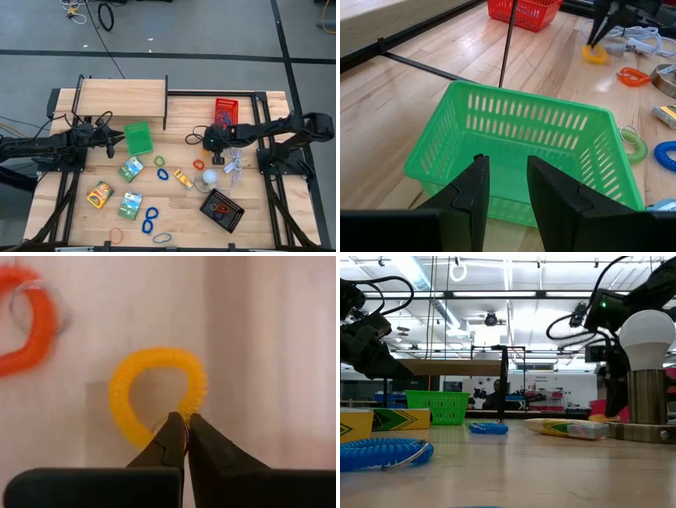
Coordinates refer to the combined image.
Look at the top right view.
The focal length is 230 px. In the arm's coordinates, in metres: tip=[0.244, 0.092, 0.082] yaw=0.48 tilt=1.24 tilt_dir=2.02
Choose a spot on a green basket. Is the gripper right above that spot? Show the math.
Green basket: at (522, 146)
Where the gripper would land: (493, 250)
Offset right in the image ~ 0.033 m
Offset up in the image ~ 0.106 m
Image right, in the arm's axes = (cos(yaw), sin(yaw)) = (cos(0.48), sin(0.48)) = (0.887, 0.462)
Image up, in the arm's axes = (-sin(yaw), cos(yaw)) = (-0.462, 0.887)
Move = offset right * image right + offset up * image up = 0.033 * (0.887, 0.462) + 0.106 * (-0.462, 0.887) = (-0.020, 0.109) m
New position = tip + move = (0.244, 0.092) + (-0.020, 0.109) = (0.224, 0.201) m
Length of the move = sqrt((-0.020)**2 + 0.109**2) = 0.111 m
Lined up (within 0.02 m)? 0.111 >= 0.02, so no
